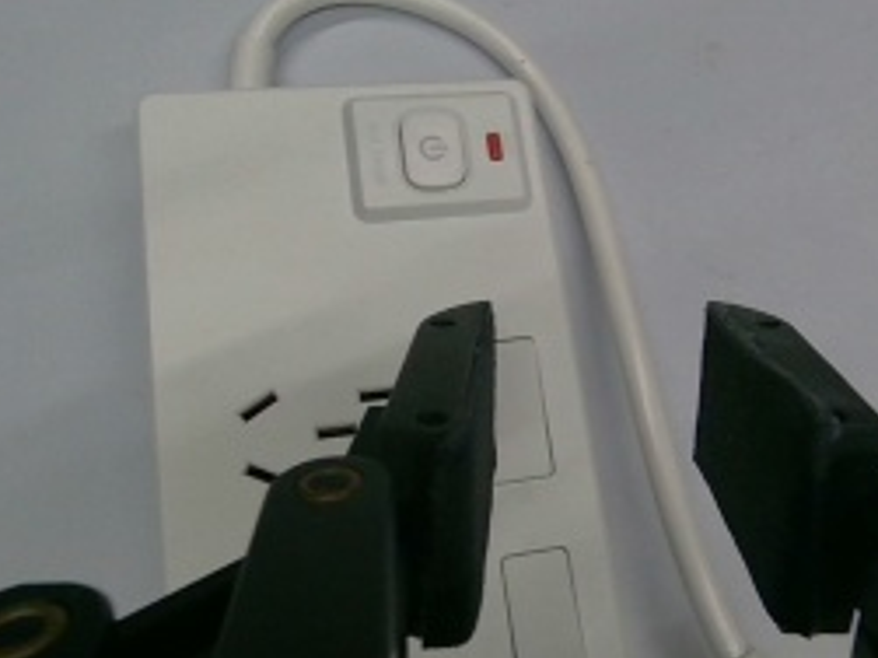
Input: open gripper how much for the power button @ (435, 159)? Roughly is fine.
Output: Around 13 millimeters.
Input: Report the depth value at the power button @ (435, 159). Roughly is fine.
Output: Around 166 millimeters.
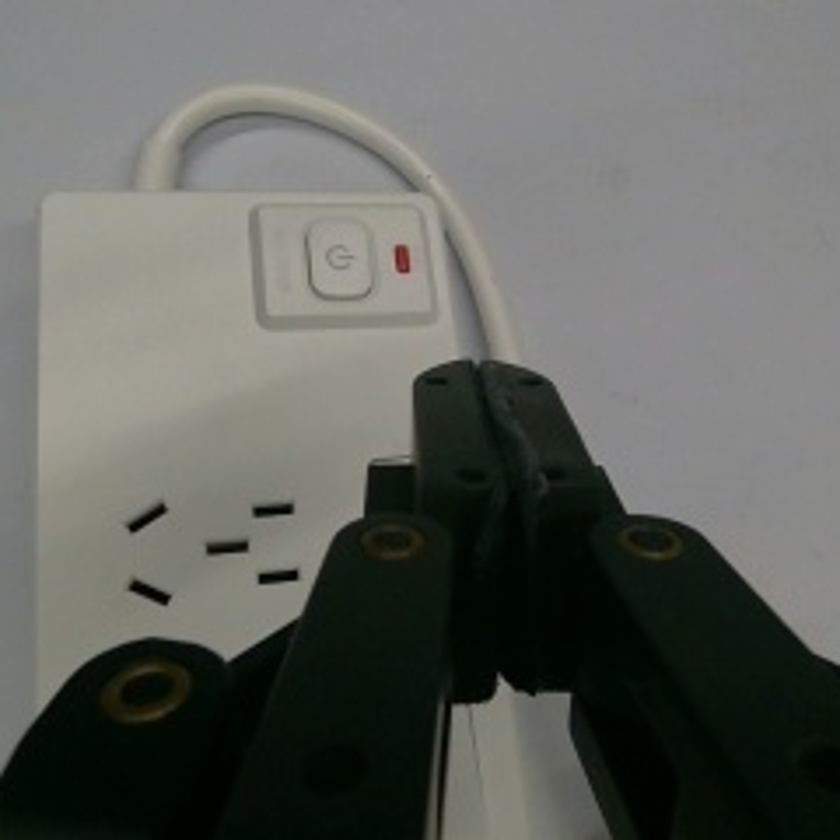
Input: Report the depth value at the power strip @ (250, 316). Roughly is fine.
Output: Around 158 millimeters.
